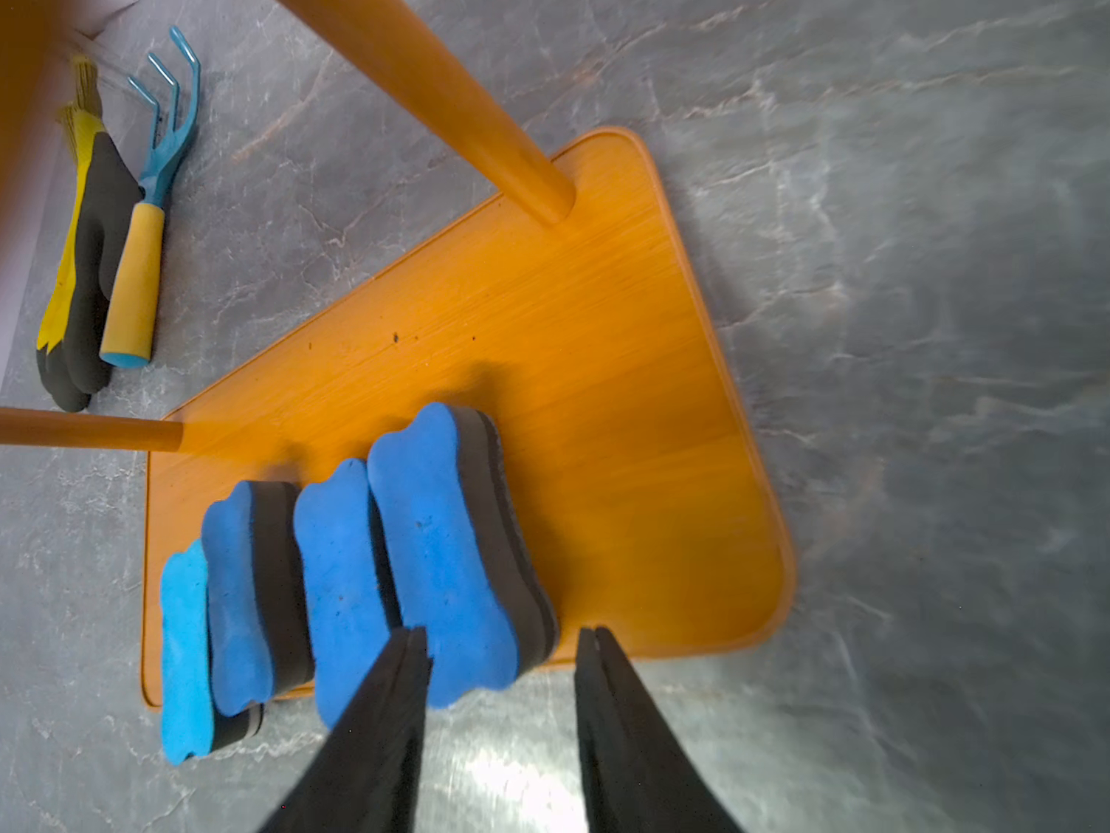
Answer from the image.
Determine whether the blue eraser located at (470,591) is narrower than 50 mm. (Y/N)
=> Y
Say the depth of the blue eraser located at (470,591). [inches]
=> 4.8 in or so.
